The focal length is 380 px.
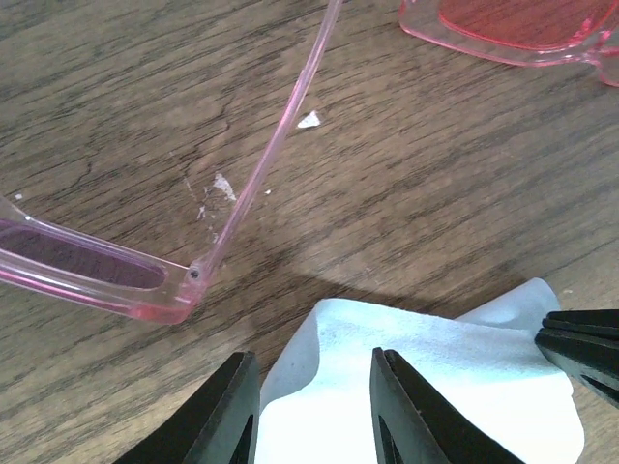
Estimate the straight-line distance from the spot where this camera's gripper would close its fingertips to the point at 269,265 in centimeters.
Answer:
4.6

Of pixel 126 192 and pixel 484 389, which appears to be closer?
pixel 126 192

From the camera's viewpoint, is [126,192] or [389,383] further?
[126,192]

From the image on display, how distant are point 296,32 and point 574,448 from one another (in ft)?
0.664

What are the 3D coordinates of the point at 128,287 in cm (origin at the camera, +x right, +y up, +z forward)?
(-5.9, -1.7, 12.0)

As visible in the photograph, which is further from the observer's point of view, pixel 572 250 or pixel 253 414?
pixel 572 250

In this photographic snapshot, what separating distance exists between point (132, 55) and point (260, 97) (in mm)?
41

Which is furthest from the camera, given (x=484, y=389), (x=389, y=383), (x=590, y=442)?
(x=590, y=442)

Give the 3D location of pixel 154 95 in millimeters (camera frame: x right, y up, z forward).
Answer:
(-51, 45, 119)

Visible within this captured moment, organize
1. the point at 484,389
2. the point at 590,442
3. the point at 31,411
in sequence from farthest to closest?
1. the point at 590,442
2. the point at 484,389
3. the point at 31,411

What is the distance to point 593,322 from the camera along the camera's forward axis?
0.110 m

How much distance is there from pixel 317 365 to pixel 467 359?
0.052 meters

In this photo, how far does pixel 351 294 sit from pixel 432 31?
0.100 meters

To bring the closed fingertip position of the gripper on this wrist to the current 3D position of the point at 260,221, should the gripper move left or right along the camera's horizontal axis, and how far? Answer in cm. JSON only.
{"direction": "left", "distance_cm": 1.9}

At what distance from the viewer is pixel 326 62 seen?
129 mm

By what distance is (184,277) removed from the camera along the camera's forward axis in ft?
0.412

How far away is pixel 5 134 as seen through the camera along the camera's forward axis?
0.112m

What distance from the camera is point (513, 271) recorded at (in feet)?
0.494

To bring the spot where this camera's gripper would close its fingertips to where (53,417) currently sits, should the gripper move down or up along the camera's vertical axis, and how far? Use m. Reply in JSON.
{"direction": "down", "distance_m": 0.024}

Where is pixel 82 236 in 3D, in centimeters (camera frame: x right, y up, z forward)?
(-7.3, 0.0, 11.8)

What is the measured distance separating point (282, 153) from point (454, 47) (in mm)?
75

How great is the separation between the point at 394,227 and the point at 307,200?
34 mm

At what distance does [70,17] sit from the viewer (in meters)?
0.113

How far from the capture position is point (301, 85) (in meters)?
0.128

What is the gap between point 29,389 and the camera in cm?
11.9

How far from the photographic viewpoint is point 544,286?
0.471ft

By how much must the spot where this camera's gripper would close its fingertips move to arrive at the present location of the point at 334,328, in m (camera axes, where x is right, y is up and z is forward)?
(0.006, 0.003, 0.034)
